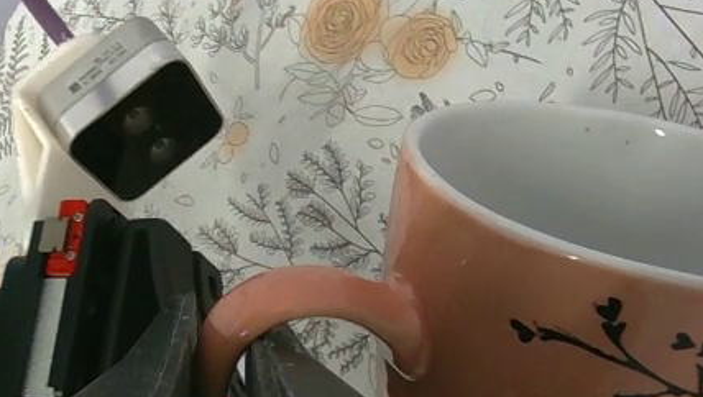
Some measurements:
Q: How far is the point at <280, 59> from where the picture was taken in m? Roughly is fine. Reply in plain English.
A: Maybe 0.31 m.
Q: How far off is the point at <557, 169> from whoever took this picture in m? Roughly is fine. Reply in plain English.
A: 0.16 m from the camera.
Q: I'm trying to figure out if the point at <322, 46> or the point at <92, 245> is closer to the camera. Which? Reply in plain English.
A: The point at <92, 245> is closer.
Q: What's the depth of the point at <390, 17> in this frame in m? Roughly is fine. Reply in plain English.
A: Approximately 0.29 m.
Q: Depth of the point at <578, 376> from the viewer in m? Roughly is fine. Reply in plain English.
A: Depth: 0.12 m.
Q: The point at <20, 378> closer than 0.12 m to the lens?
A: Nope.
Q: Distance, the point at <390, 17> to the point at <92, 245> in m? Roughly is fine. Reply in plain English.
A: It comes to 0.17 m.
